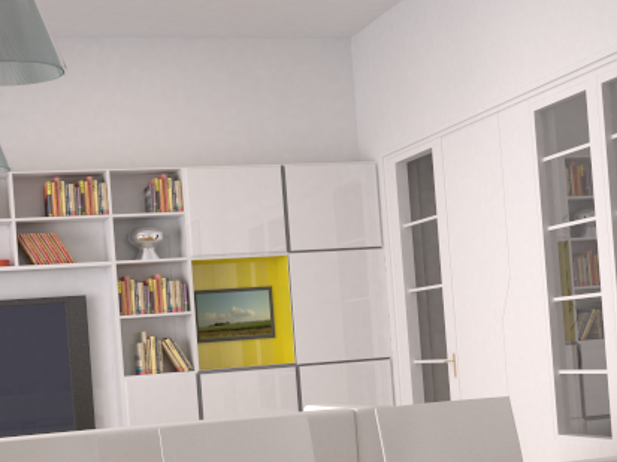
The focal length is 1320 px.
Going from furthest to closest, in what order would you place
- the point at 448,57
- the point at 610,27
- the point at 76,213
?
the point at 76,213 → the point at 448,57 → the point at 610,27

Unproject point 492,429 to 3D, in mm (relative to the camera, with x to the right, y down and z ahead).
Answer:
(603, 651, 4300)

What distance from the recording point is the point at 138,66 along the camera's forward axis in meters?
9.93

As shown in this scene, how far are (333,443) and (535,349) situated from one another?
2298 mm

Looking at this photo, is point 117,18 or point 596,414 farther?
point 117,18

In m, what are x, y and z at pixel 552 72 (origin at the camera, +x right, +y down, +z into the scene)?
(1.34, -0.87, 7.35)

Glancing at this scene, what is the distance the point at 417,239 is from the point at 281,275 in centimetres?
105

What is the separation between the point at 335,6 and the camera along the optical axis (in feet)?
31.0

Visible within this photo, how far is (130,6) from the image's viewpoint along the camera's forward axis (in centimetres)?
908

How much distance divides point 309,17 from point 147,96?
1343mm

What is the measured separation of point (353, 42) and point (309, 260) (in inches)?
71.9

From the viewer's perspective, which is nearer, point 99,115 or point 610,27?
point 610,27

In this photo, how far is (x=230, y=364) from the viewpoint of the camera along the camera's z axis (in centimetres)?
982

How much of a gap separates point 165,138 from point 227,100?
0.57 m

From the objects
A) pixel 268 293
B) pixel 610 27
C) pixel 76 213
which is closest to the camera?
pixel 610 27

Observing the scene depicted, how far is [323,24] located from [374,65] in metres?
0.48

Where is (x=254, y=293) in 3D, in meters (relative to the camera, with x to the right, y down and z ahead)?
(-0.40, 0.47, 9.92)

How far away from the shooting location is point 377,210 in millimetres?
9962

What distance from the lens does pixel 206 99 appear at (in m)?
10.1

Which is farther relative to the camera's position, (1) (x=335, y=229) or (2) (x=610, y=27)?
(1) (x=335, y=229)

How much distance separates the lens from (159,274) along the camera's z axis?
9521 millimetres

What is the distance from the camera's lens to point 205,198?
31.4 feet

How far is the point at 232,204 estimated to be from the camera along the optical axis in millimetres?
9638
